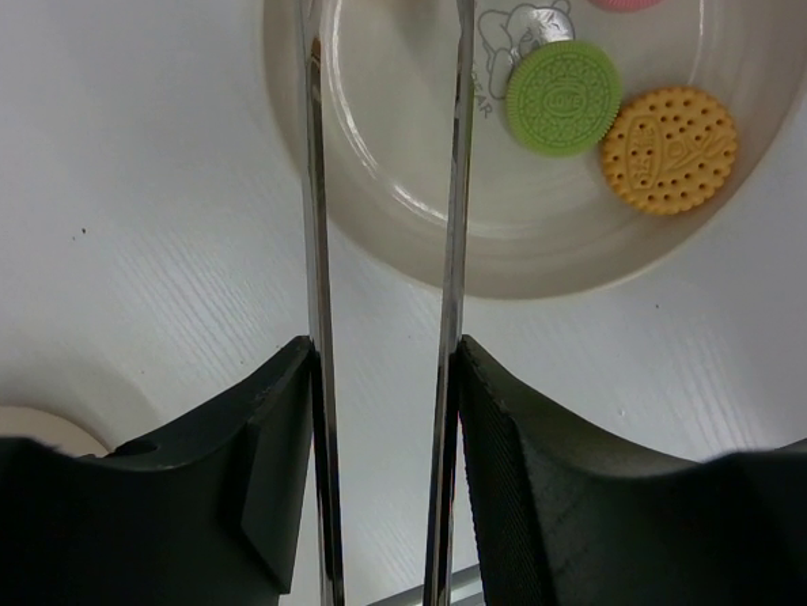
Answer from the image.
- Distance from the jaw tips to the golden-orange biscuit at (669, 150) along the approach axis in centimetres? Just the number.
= 8.7
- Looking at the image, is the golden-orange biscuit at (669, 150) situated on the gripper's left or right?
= right
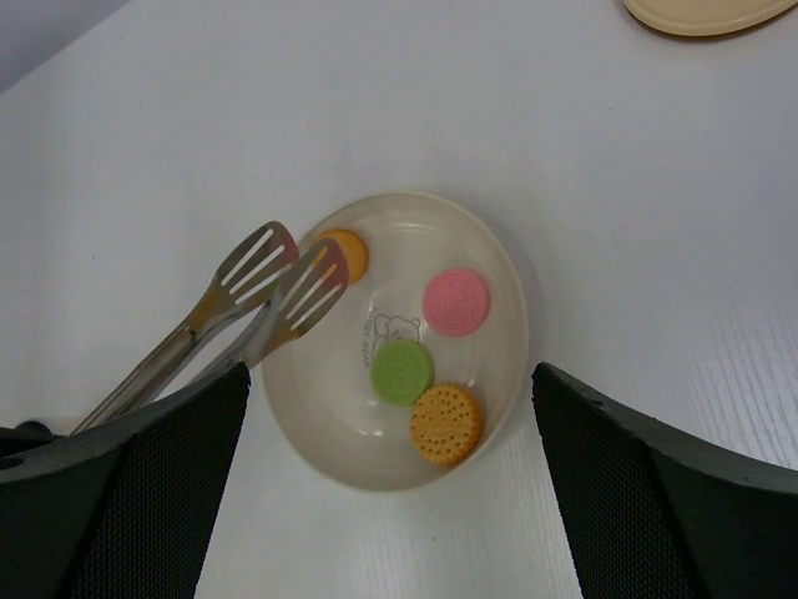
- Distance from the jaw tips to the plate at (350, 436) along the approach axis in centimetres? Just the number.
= 6.6
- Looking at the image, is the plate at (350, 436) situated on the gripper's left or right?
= left
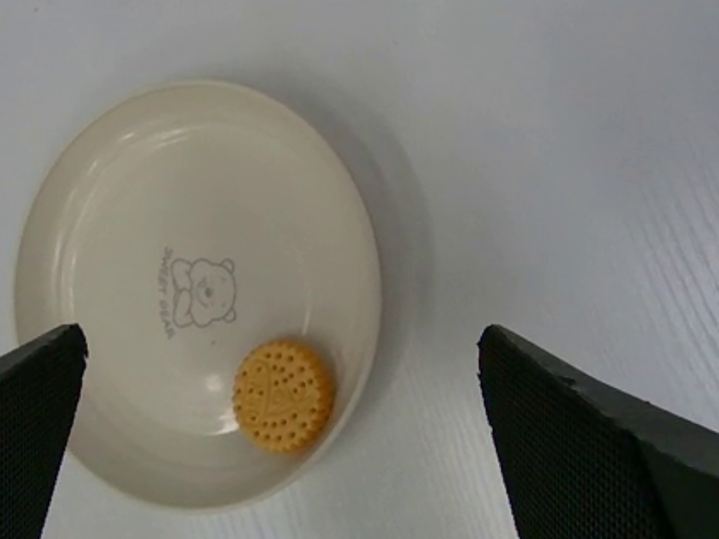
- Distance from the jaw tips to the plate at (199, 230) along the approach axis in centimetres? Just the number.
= 13.5
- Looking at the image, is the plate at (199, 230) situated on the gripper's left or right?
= left
